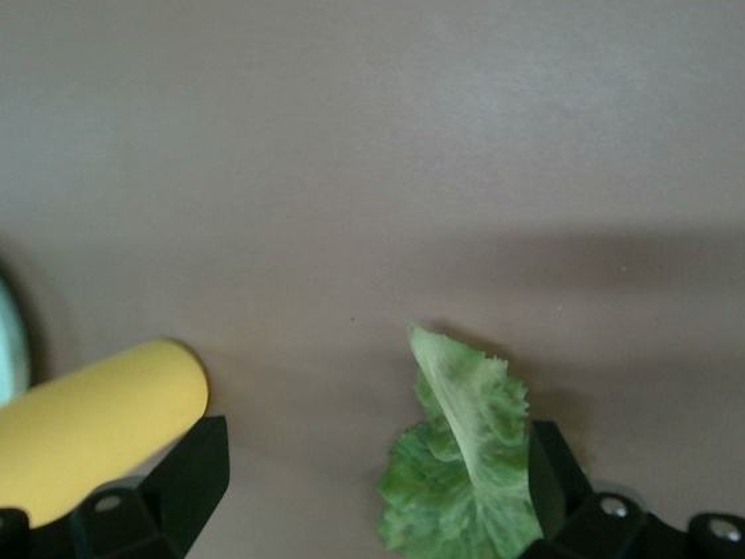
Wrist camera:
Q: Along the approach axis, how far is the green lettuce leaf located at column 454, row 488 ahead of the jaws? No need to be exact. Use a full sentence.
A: The forward offset of the green lettuce leaf located at column 454, row 488 from the gripper's fingertips along the gripper's pointing direction is 10cm.
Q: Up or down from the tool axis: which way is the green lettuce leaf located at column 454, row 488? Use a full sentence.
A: In the gripper's own frame, the vertical direction toward the green lettuce leaf located at column 454, row 488 is down.
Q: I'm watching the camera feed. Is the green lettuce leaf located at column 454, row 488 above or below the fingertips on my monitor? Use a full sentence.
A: In the image, the green lettuce leaf located at column 454, row 488 is below the fingertips.
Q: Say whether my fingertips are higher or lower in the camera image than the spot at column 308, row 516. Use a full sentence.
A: The fingertips are higher in the camera image.
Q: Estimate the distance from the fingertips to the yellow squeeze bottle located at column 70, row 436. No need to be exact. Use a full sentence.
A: Right now, the yellow squeeze bottle located at column 70, row 436 is 18cm from the gripper tips.
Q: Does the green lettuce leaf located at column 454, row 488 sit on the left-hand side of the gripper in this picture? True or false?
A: False
